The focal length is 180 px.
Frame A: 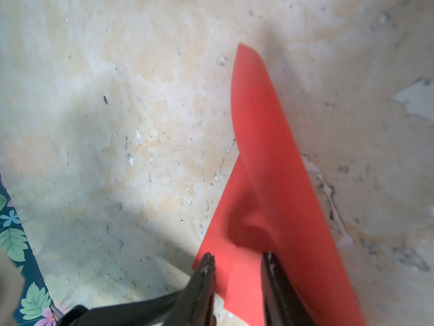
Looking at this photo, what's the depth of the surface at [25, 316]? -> About 0.485 meters from the camera.
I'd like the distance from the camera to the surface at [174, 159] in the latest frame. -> I'd estimate 0.118 meters.
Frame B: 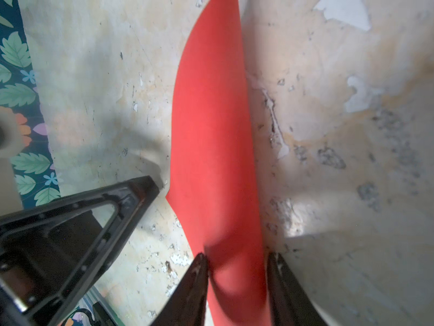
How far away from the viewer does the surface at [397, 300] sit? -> Depth: 0.063 meters.
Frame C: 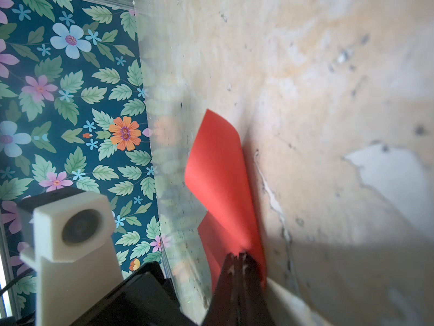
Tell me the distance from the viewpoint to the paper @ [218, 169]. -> Estimated at 0.079 meters.
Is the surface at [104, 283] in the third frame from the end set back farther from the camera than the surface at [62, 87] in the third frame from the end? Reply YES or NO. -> YES
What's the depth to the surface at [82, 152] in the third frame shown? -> That's 0.606 meters.
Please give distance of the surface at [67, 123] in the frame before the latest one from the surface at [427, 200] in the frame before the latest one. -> 0.442 meters
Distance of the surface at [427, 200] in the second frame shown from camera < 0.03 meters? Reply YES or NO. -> NO
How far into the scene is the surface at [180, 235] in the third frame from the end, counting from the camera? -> Roughly 0.134 meters.
